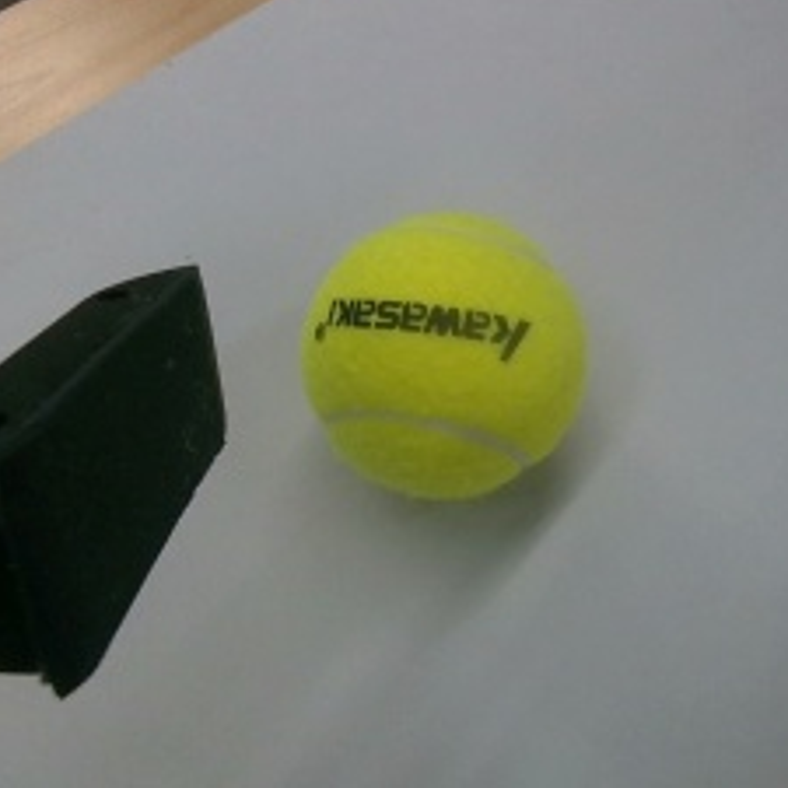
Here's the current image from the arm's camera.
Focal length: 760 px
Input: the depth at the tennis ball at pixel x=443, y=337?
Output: approx. 0.150 m
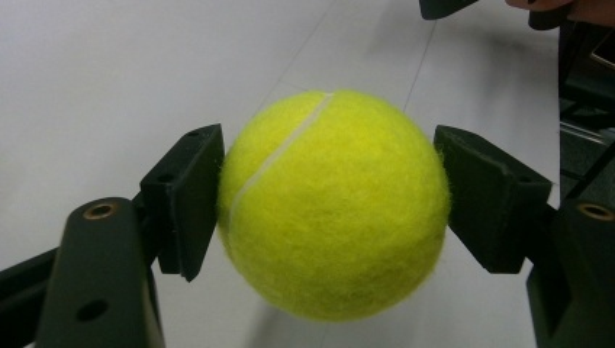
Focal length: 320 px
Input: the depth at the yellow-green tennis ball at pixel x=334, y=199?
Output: approx. 0.079 m
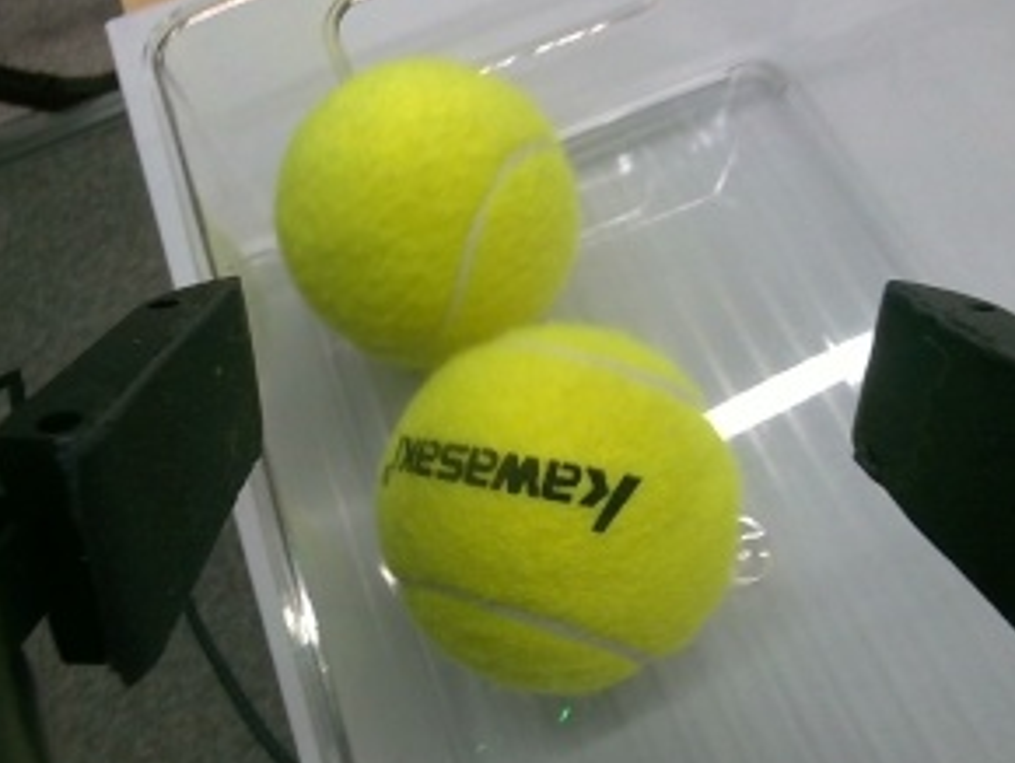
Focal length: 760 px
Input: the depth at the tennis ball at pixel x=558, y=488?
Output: approx. 0.122 m
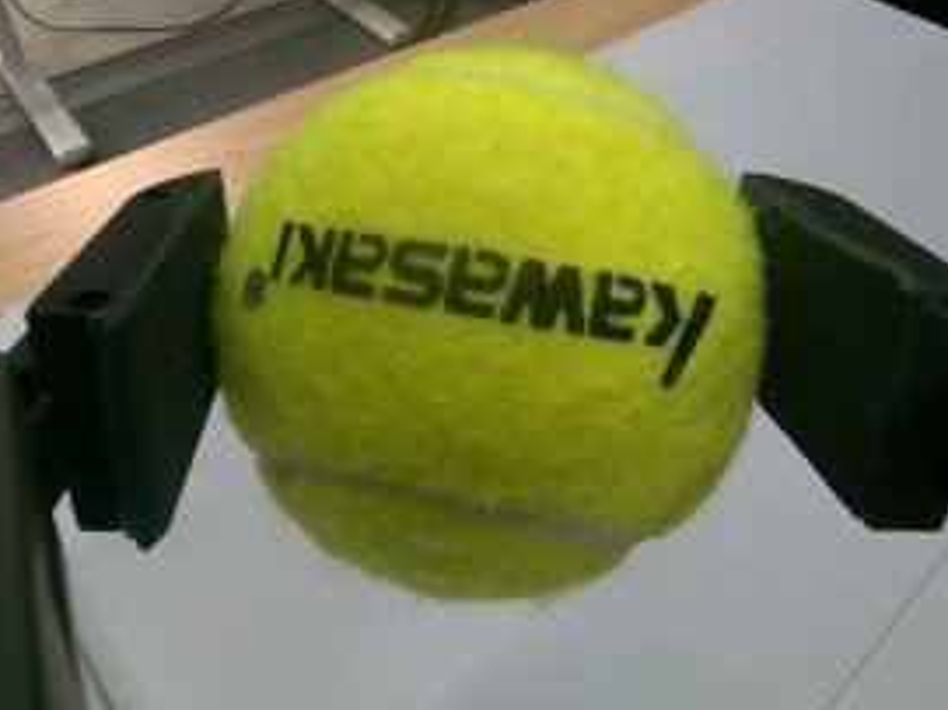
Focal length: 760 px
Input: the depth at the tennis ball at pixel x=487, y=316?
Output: approx. 0.081 m
